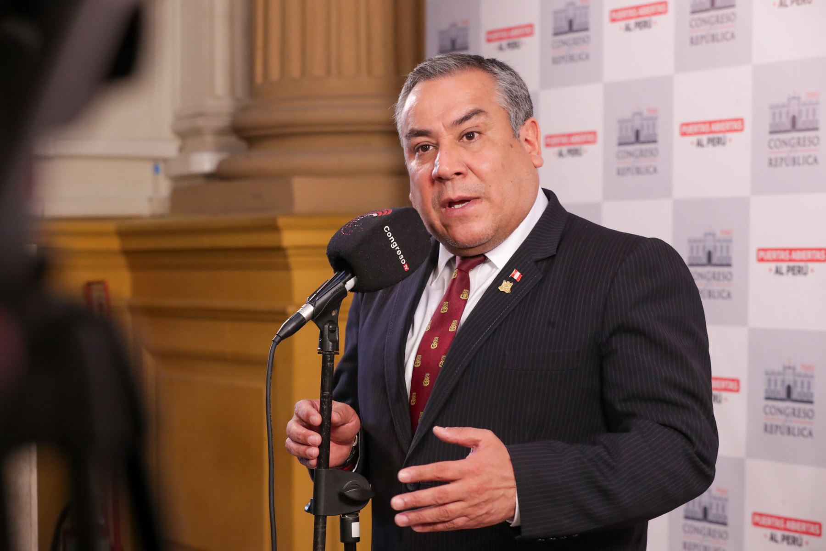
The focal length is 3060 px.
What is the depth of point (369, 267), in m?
3.326
